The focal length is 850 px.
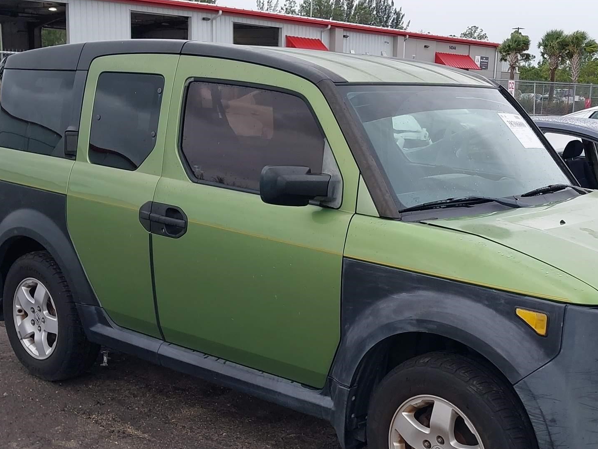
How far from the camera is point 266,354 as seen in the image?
12.5 feet

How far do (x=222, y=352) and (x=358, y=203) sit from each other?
1.06 metres

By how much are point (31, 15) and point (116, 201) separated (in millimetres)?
38315

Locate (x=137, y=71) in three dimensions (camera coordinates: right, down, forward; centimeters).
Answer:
(-81, -77, 447)

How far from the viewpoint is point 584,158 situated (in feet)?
22.4

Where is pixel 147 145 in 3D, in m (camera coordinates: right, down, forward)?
(-0.75, -0.38, 4.35)

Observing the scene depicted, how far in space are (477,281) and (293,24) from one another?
38820 millimetres

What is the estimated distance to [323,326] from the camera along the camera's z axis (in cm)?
356

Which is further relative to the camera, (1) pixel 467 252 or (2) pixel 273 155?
(2) pixel 273 155

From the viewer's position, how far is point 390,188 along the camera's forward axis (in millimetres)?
3511

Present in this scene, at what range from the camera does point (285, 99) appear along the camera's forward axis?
386 centimetres

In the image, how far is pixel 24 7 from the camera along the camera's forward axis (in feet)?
120

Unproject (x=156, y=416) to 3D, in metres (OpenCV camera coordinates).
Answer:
(-0.77, 1.04, 4.66)

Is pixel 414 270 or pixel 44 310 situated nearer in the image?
pixel 414 270

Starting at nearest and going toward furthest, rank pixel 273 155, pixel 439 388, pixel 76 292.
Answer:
pixel 439 388 < pixel 273 155 < pixel 76 292

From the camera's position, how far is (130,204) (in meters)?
4.31

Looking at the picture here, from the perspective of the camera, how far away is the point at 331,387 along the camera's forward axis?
11.7ft

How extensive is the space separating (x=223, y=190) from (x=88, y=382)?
1833 mm

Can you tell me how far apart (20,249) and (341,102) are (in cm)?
249

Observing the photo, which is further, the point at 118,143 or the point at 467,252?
the point at 118,143

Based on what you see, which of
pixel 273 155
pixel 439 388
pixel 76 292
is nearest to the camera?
pixel 439 388

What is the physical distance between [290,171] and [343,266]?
0.44 meters

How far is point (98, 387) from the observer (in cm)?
509
